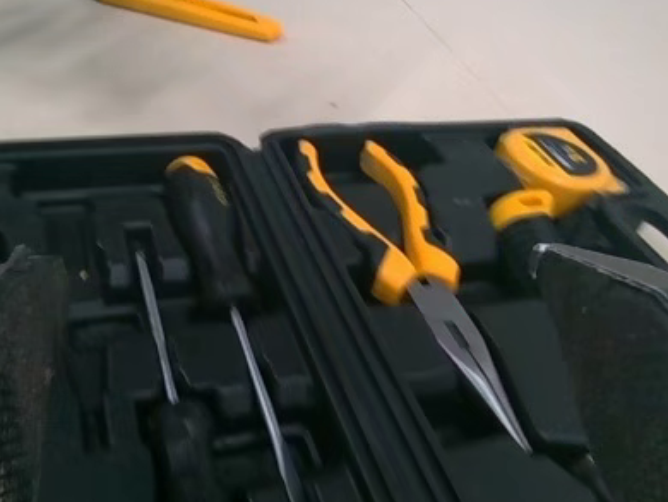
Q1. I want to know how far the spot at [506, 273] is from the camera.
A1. 28.3 cm

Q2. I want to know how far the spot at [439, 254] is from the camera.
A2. 26.6 cm

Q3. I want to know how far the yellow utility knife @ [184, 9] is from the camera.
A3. 43.9 cm

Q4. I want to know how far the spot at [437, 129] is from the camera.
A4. 34.2 cm

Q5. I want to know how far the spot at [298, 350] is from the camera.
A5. 22.5 cm

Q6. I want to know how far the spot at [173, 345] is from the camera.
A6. 21.7 cm

